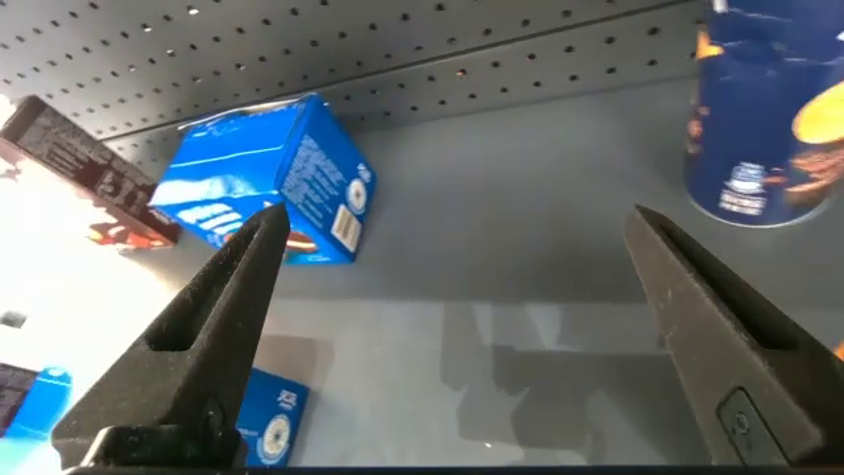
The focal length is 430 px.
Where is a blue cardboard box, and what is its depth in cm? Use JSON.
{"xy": [268, 153], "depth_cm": 25.3}
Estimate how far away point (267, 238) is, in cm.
11.0
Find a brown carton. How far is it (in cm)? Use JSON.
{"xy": [54, 157], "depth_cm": 31.5}
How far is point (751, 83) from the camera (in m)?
0.168
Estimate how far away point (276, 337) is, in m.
0.303
